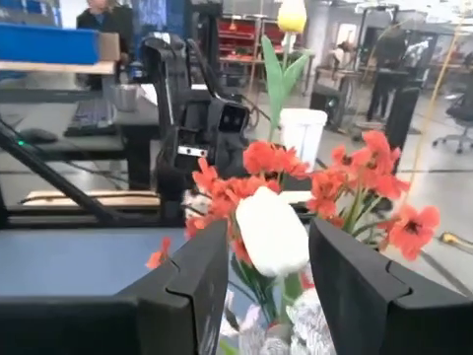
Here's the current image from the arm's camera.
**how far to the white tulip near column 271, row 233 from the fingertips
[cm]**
5.9 cm

